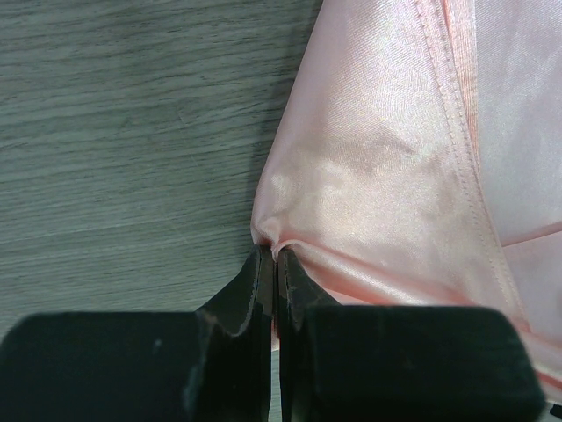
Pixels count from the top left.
(1) What's the additional depth of the surface at (72, 234) compared with the surface at (141, 71)? Answer in a sentence.
Solution: The range offset of the surface at (72, 234) beyond the surface at (141, 71) is 0.023 metres.
(2) What's the additional depth of the surface at (155, 214) compared with the surface at (251, 39)? Answer in a sentence.
Solution: The range offset of the surface at (155, 214) beyond the surface at (251, 39) is 0.024 metres.
(3) the depth at the surface at (370, 35)? Answer in a sentence.
Solution: In camera coordinates, the surface at (370, 35) has a depth of 0.119 metres.
(4) Estimate depth: the surface at (193, 266). Answer in a sentence.
Solution: The surface at (193, 266) lies at roughly 0.154 metres from the camera.
